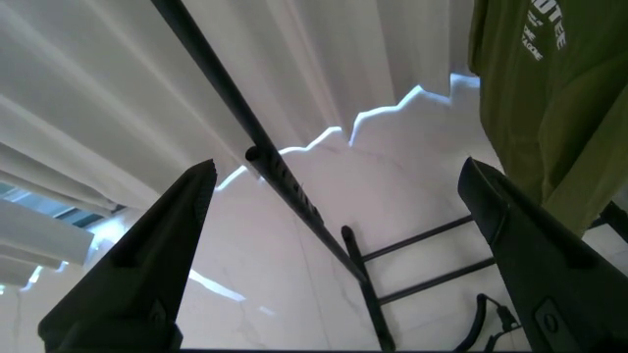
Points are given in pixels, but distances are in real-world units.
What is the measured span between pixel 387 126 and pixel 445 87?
0.888 ft

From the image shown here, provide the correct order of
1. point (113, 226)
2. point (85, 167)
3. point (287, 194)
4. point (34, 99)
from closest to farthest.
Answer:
point (287, 194), point (34, 99), point (85, 167), point (113, 226)

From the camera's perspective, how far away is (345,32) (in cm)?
104.3

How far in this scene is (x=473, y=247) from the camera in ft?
3.215

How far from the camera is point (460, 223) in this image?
1.022 meters

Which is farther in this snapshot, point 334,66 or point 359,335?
point 334,66

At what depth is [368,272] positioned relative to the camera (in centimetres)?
104.6

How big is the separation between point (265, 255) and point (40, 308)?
42.68 inches

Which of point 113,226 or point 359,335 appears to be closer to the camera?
point 359,335

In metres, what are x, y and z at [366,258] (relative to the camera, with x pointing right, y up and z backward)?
(0.180, -0.268, -1.068)

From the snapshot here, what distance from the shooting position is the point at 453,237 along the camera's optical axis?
3.325ft

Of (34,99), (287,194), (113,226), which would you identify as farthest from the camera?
(113,226)

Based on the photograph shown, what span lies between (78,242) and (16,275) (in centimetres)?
32.2

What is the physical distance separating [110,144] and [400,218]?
1.039 meters

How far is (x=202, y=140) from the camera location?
1224mm

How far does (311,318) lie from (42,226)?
3.822 ft

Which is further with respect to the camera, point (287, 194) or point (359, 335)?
point (359, 335)

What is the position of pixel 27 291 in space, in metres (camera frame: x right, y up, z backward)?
(-1.320, -0.526, -1.463)

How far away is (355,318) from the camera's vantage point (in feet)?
3.240

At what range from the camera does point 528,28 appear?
0.374 meters

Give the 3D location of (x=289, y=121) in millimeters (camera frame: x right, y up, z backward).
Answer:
(-90, 230, -1283)

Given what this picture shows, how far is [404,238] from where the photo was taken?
3.485 ft

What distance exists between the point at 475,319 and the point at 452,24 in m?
0.922
